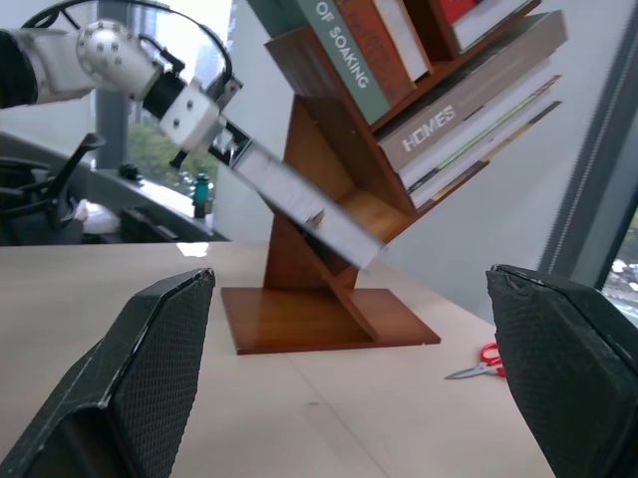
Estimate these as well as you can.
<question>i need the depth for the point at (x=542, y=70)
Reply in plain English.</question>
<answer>I'd estimate 48.2 centimeters.</answer>
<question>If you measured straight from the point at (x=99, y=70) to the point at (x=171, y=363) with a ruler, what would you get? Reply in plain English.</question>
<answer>It's about 38.6 centimeters.</answer>
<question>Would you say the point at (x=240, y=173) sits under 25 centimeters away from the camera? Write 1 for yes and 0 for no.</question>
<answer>0</answer>
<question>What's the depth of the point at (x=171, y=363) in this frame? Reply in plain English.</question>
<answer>It's about 7.7 centimeters away.</answer>
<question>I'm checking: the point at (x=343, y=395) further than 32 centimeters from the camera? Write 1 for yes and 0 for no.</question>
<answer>1</answer>
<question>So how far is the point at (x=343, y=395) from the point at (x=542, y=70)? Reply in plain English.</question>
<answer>Straight line: 45.8 centimeters.</answer>
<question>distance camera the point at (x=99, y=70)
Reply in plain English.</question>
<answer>The point at (x=99, y=70) sits about 36.7 centimeters away.</answer>
